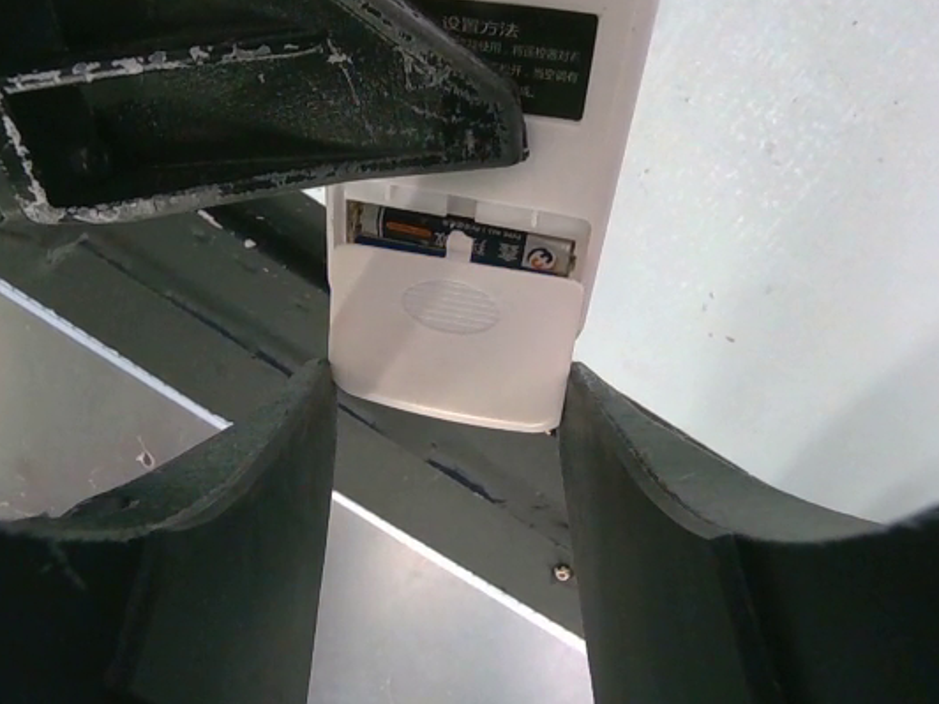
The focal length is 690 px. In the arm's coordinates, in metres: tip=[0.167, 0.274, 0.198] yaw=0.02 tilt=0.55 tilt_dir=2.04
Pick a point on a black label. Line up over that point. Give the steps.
Black label: pixel (510, 41)
Going straight down, the gripper lands at: (448, 369)
Error right in the image: about 0.014 m
Error up in the image: about 0.068 m
Image right, in the arm's axes = (cos(yaw), sin(yaw)) = (cos(0.02), sin(0.02)) = (1.000, 0.020)
Image up, in the arm's axes = (-sin(yaw), cos(yaw)) = (-0.020, 1.000)
Move = error right * image right + error up * image up = 0.014 * (1.000, 0.020) + 0.068 * (-0.020, 1.000) = (0.013, 0.068) m
Target = tip + move = (0.167, 0.274) + (0.013, 0.068) = (0.180, 0.342) m
Length of the move = sqrt(0.013^2 + 0.068^2) = 0.069 m
Already lined up (within 0.02 m)? 0.069 >= 0.02, so no
